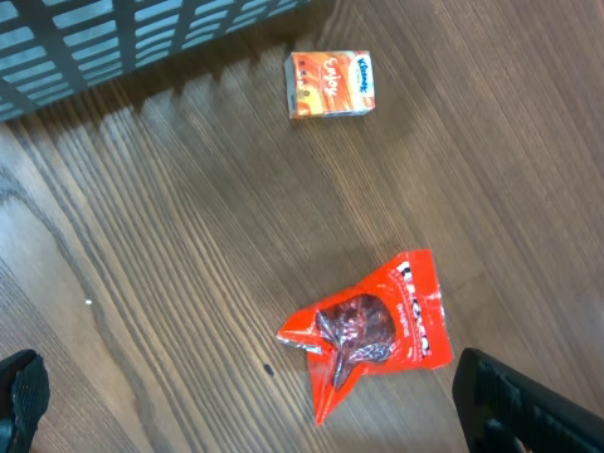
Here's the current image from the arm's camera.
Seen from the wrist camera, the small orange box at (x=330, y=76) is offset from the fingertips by 0.067 m right.
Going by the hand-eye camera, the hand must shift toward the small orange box up.
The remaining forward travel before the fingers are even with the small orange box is 0.297 m.
